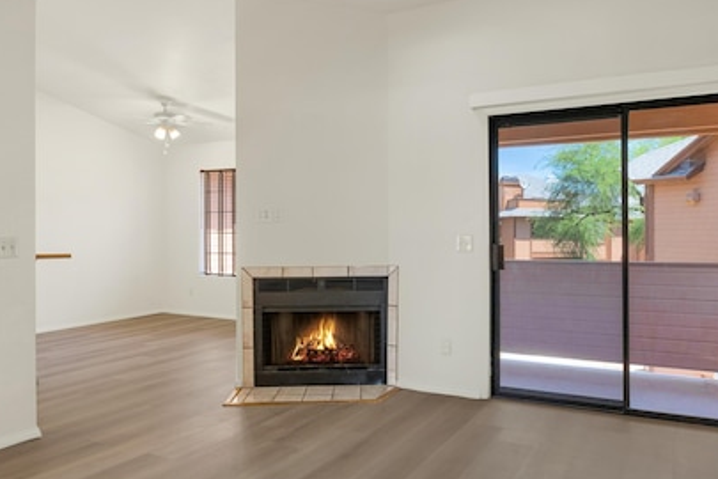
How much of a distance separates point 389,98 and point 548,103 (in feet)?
4.30

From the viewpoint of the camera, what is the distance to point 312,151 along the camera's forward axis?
4.46 m

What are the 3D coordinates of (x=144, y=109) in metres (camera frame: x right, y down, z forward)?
(-2.78, -1.71, 7.37)

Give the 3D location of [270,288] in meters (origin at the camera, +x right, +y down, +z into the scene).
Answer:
(-0.70, 0.39, 4.46)

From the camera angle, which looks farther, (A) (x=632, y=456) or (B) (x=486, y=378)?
(B) (x=486, y=378)

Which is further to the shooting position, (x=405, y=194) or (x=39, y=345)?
(x=39, y=345)

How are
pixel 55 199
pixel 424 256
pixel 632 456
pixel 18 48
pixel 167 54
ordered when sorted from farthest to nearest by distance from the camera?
pixel 55 199, pixel 167 54, pixel 424 256, pixel 18 48, pixel 632 456

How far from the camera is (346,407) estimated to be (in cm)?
397

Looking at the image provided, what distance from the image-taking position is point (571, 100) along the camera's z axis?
12.1 feet

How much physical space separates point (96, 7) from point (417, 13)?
109 inches

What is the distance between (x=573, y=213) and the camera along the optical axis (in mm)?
3838

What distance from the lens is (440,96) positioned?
4207 millimetres

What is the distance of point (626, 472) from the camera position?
272 cm

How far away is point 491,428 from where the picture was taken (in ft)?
11.3

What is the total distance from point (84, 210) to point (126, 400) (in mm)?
4414

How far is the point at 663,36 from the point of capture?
3398 millimetres

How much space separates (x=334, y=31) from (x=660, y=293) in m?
3.19

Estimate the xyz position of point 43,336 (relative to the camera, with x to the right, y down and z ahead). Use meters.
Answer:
(-3.83, 1.18, 7.00)

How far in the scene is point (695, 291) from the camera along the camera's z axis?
3.55 meters

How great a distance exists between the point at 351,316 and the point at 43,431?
224 centimetres

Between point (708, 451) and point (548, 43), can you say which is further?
point (548, 43)

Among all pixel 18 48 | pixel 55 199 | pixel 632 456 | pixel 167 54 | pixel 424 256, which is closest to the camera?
pixel 632 456

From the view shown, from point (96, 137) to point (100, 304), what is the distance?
92.3 inches
